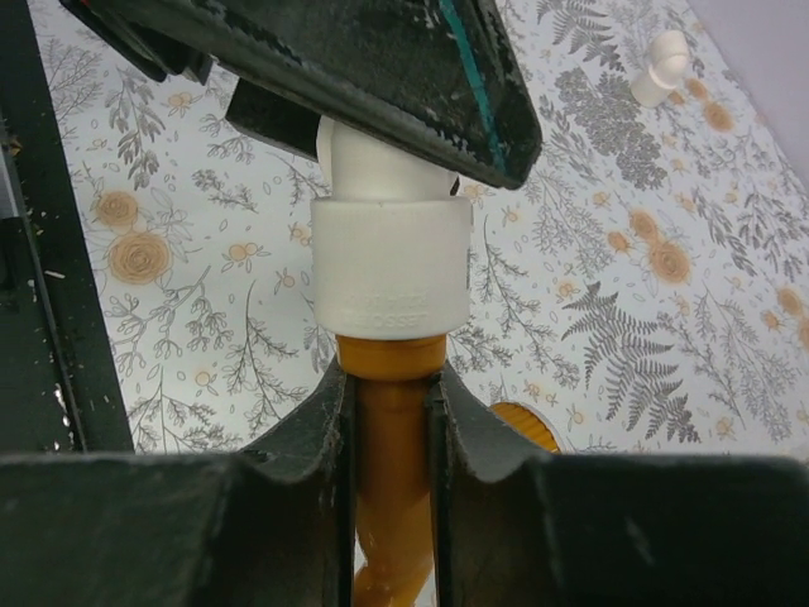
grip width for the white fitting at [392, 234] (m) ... 0.035
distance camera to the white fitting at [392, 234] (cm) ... 10.0
